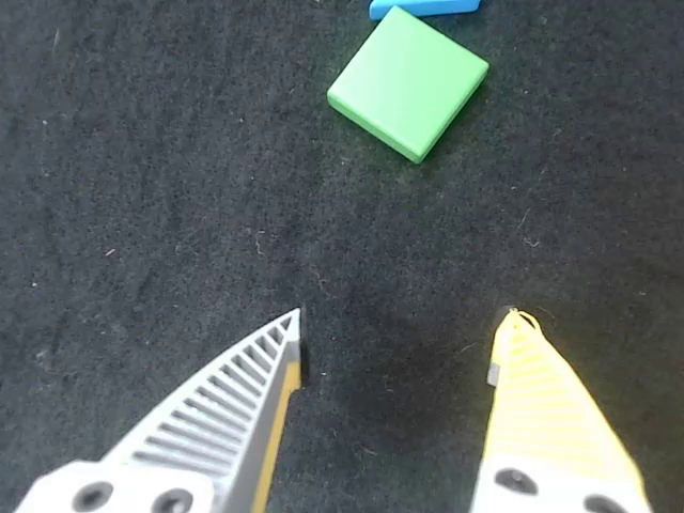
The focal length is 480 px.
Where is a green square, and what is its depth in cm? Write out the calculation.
Position in the image: (409, 80)
Edges: (370, 131), (443, 35)
Apparent span = √((443 − 370)² + (131 − 35)²) = 121 px
True span ≈ 3.6 cm
Depth = focal length × true span / apparent span = 480 × 3.6 / 121 = 14.3 cm
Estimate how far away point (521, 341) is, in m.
0.112
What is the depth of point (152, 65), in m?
0.166
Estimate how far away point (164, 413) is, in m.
0.089
